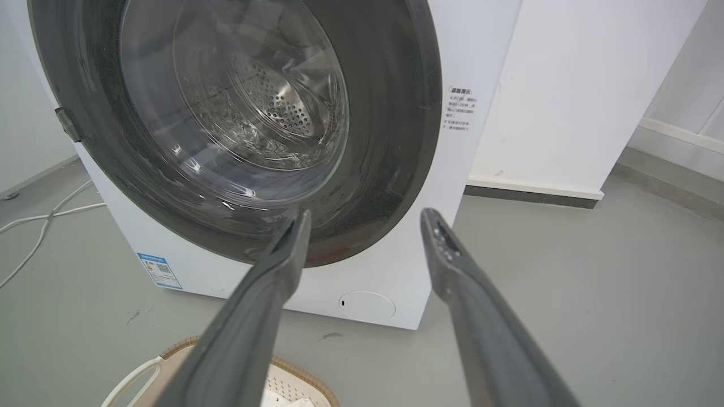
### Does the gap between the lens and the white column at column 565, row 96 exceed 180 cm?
Nope.

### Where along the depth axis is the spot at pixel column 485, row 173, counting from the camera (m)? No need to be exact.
0.93 m.

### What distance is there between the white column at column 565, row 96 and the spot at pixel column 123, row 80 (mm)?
963 mm.

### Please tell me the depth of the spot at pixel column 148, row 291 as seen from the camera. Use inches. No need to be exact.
27 in.

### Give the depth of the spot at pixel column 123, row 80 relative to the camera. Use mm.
353 mm.

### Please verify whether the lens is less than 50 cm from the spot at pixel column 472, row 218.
Nope.

